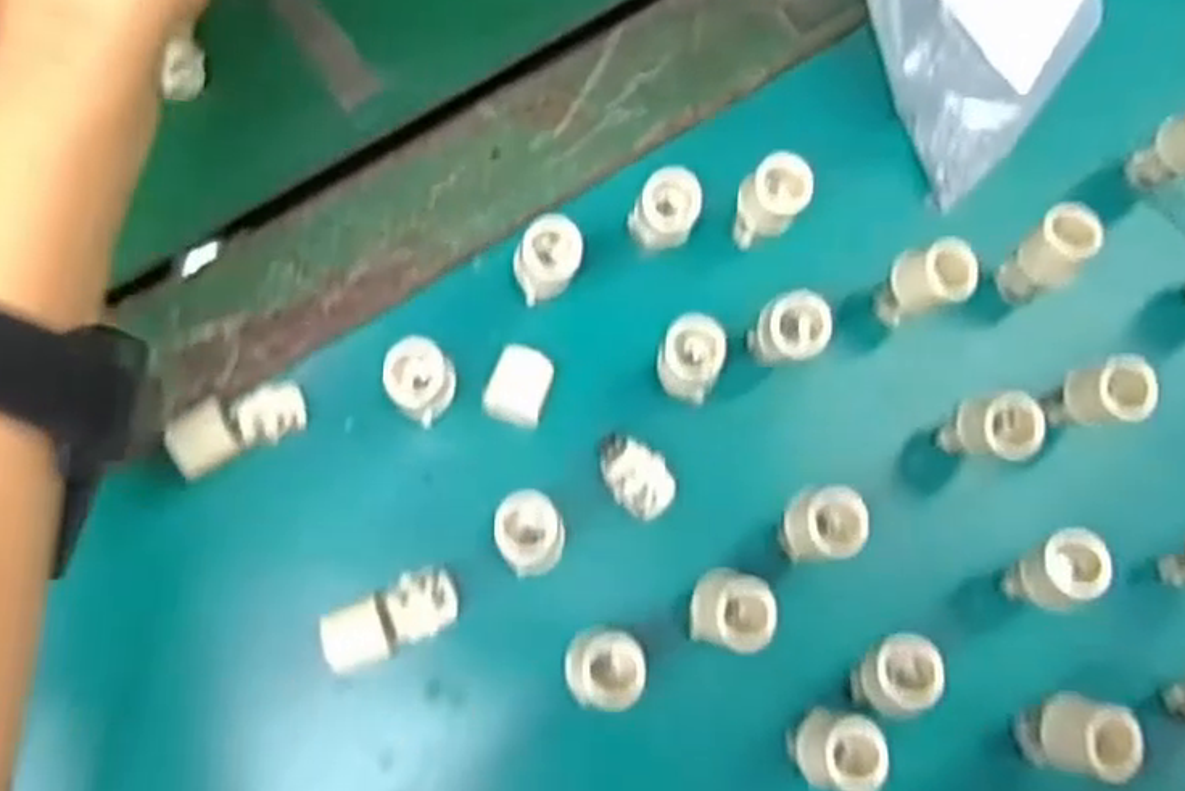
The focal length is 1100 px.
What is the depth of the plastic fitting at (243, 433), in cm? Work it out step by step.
Edge pixels: (166, 455), (302, 392)
Real size ≈ 5.0 cm
Size in the image = √((302 - 166)² + (455 - 392)²) = 150 px
Depth = focal length · real size / size in the image = 1100 · 5.0 / 150 = 36.7 cm
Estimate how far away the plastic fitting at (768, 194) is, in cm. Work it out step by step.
Edge pixels: (808, 161), (735, 241)
Real size ≈ 3.7 cm
Size in the image = √((808 - 735)² + (241 - 161)²) = 108 px
Depth = focal length · real size / size in the image = 1100 · 3.7 / 108 = 37.7 cm
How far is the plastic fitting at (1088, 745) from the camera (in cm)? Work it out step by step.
Edge pixels: (1016, 725), (1146, 757)
Real size ≈ 4.1 cm
Size in the image = √((1146 - 1016)² + (757 - 725)²) = 134 px
Depth = focal length · real size / size in the image = 1100 · 4.1 / 134 = 33.7 cm
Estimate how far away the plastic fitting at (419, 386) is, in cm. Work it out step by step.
Edge pixels: (419, 336), (419, 424)
Real size ≈ 2.9 cm
Size in the image = 424 - 336 = 88 px
Depth = focal length · real size / size in the image = 1100 · 2.9 / 88 = 36.2 cm
